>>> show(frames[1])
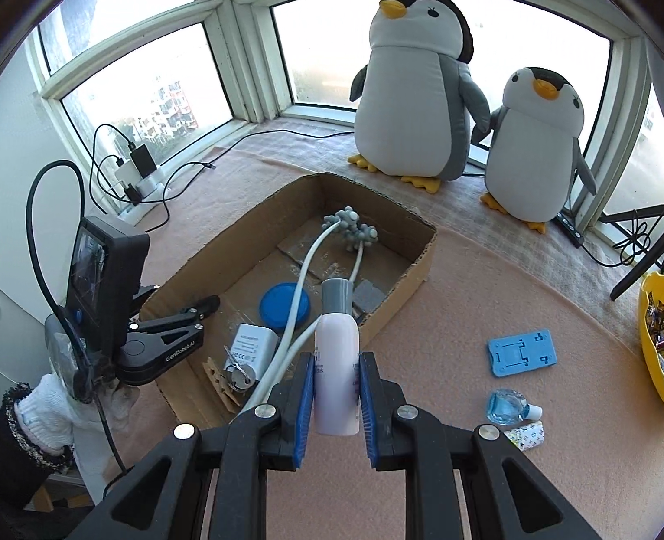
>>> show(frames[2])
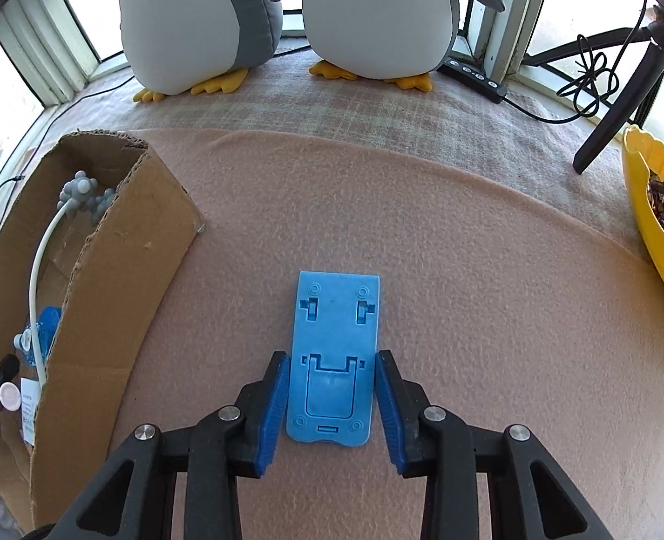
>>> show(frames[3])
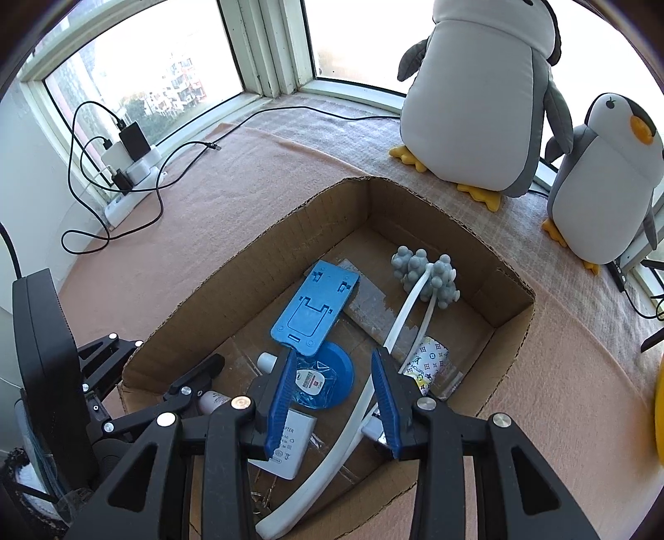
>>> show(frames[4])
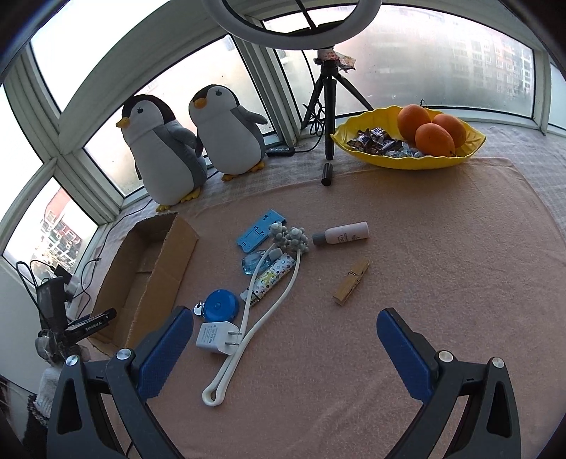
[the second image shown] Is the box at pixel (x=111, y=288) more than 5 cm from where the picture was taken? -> yep
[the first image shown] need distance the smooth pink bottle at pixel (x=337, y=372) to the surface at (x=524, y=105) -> Just about 33.1 cm.
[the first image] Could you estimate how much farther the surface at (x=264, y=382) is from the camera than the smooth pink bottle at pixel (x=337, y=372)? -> The surface at (x=264, y=382) is farther by 9.0 cm.
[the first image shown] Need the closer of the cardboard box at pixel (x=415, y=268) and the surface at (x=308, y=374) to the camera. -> the surface at (x=308, y=374)
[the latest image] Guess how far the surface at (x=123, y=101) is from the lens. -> I'd say 36.5 cm.
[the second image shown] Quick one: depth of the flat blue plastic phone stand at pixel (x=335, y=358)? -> It's roughly 11.2 cm from the lens.
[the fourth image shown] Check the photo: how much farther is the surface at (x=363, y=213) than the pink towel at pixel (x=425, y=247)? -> I'd say 6.3 cm.
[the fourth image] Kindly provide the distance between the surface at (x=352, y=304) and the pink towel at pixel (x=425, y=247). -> They're about 11.7 cm apart.
